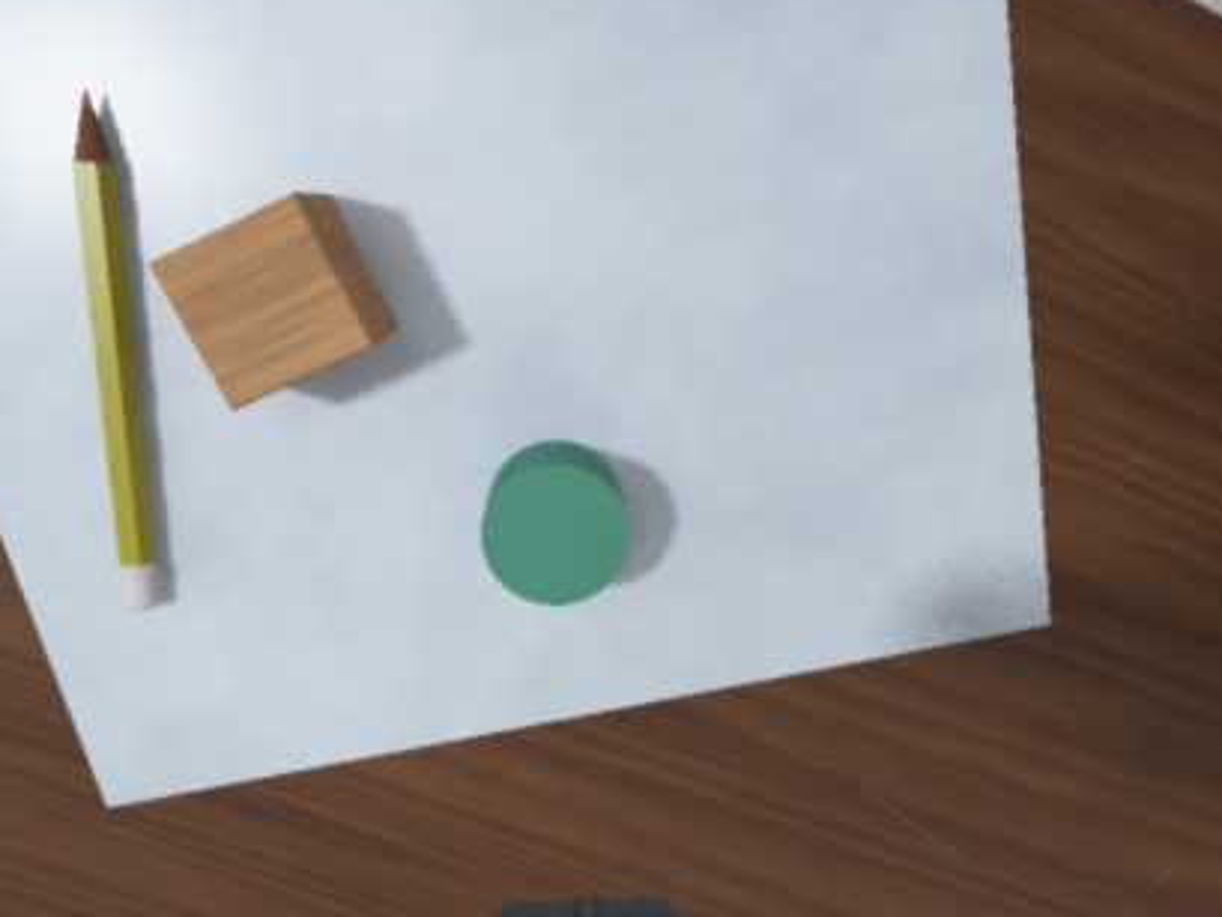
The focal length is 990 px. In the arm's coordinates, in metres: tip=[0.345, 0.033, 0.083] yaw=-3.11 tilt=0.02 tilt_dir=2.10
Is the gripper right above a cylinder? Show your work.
Cylinder: pixel (554, 524)
Where the gripper would land: (572, 512)
Gap right in the picture: about -0.005 m
Gap up in the picture: about -0.003 m
Picture right, in the arm's axes = (cos(yaw), sin(yaw)) = (cos(-3.11), sin(-3.11)) = (-1.000, -0.032)
Picture up, in the arm's axes = (-sin(yaw), cos(yaw)) = (0.032, -1.000)
Move = gap right * picture right + gap up * picture up = -0.005 * (-1.000, -0.032) + (-0.003) * (0.032, -1.000) = (0.005, 0.003) m
New position = tip + move = (0.345, 0.033) + (0.005, 0.003) = (0.350, 0.036) m
Length of the move = sqrt(0.005^2 + 0.003^2) = 0.006 m
Lined up (within 0.02 m)? 0.006 < 0.02, so yes
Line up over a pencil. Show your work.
Pencil: pixel (115, 362)
Where the gripper would land: (572, 512)
Gap right in the picture: about -0.121 m
Gap up in the picture: about 0.040 m
Picture right, in the arm's axes = (cos(yaw), sin(yaw)) = (cos(-3.11), sin(-3.11)) = (-1.000, -0.032)
Picture up, in the arm's axes = (-sin(yaw), cos(yaw)) = (0.032, -1.000)
Move = gap right * picture right + gap up * picture up = -0.121 * (-1.000, -0.032) + 0.040 * (0.032, -1.000) = (0.122, -0.036) m
New position = tip + move = (0.345, 0.033) + (0.122, -0.036) = (0.467, -0.003) m
Length of the move = sqrt(0.122^2 + (-0.036)^2) = 0.127 m
Lined up already (within 0.02 m)? 0.127 >= 0.02, so no
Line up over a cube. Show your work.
Cube: pixel (276, 297)
Where the gripper would land: (572, 512)
Gap right in the picture: about -0.068 m
Gap up in the picture: about 0.058 m
Picture right, in the arm's axes = (cos(yaw), sin(yaw)) = (cos(-3.11), sin(-3.11)) = (-1.000, -0.032)
Picture up, in the arm's axes = (-sin(yaw), cos(yaw)) = (0.032, -1.000)
Move = gap right * picture right + gap up * picture up = -0.068 * (-1.000, -0.032) + 0.058 * (0.032, -1.000) = (0.070, -0.056) m
New position = tip + move = (0.345, 0.033) + (0.070, -0.056) = (0.415, -0.023) m
Length of the move = sqrt(0.070^2 + (-0.056)^2) = 0.090 m
Lined up already (within 0.02 m)? 0.090 >= 0.02, so no
